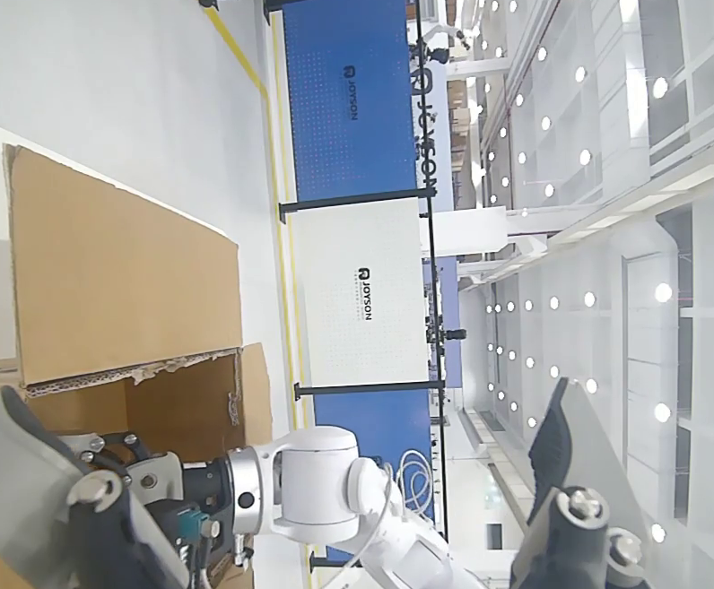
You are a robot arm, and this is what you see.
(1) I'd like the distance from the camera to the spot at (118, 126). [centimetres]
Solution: 156 centimetres.
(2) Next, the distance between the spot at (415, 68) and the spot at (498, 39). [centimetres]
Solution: 450 centimetres.
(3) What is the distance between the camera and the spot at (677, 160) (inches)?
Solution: 171 inches.
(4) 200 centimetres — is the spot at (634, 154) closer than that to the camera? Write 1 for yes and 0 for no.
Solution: 0
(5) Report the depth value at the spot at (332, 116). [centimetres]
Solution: 330 centimetres.
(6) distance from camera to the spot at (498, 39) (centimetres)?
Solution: 685 centimetres.
